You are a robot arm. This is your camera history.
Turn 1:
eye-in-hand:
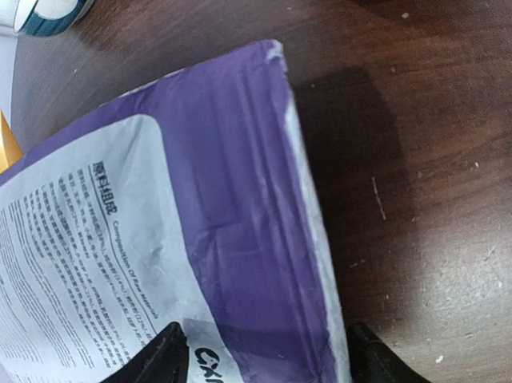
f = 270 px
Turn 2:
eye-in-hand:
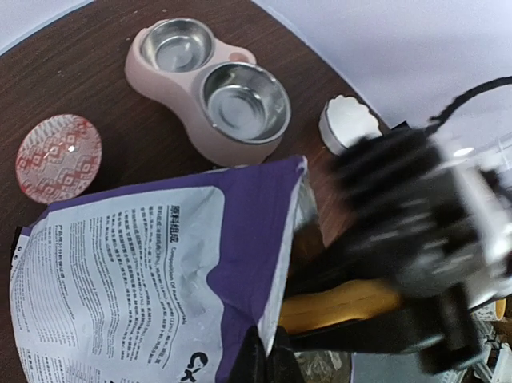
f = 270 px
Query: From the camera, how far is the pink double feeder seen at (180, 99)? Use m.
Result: 0.359
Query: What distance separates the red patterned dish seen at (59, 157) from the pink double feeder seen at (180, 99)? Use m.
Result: 0.193
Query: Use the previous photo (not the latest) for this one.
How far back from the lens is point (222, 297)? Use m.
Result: 0.083
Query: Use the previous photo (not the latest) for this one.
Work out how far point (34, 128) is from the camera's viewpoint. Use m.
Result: 0.247
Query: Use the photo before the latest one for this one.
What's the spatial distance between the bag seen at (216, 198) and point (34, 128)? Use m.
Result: 0.335
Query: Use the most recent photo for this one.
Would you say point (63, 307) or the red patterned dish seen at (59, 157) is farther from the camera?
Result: red patterned dish seen at (59, 157)
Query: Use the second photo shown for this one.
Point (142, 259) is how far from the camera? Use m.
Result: 0.140
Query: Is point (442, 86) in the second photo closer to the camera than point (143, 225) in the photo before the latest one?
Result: No.
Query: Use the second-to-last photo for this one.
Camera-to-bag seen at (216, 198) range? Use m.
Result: 0.079
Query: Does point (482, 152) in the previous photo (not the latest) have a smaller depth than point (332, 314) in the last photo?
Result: Yes.
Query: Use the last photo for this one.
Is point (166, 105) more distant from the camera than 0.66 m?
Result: No.
